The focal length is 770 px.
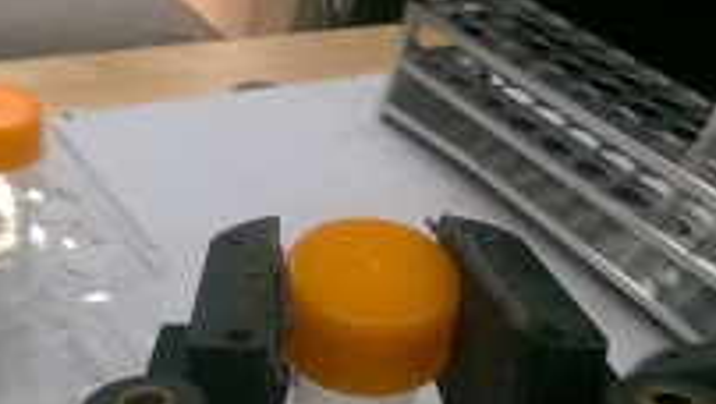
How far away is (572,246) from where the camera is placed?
39.8 centimetres

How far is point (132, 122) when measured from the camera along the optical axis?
403 mm

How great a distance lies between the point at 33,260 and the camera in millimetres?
189

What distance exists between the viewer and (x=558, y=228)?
402 mm

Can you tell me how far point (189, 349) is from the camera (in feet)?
0.246

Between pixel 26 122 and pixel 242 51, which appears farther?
pixel 242 51

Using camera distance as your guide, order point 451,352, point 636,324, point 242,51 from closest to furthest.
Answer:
point 451,352, point 636,324, point 242,51

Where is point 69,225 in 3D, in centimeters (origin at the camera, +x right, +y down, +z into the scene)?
(-8.3, 0.6, 21.5)

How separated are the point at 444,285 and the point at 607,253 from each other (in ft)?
1.016

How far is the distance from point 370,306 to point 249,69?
0.461 metres

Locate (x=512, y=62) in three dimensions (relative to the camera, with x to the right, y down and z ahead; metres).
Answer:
(0.077, -0.070, 0.410)

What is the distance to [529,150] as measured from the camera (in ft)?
1.332

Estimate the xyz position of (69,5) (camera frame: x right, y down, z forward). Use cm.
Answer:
(-80.2, -54.5, 211.8)

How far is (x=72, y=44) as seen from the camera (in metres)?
1.936

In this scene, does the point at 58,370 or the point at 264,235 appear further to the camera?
the point at 58,370

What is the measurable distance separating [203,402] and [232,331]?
1.0 cm

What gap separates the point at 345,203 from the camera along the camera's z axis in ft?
1.298

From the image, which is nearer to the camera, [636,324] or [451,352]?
[451,352]

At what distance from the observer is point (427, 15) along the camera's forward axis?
441mm

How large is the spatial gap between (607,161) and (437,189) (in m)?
0.087

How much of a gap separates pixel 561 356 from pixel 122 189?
12.08 inches

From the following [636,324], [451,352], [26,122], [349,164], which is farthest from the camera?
[349,164]

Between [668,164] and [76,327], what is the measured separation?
26.9 centimetres
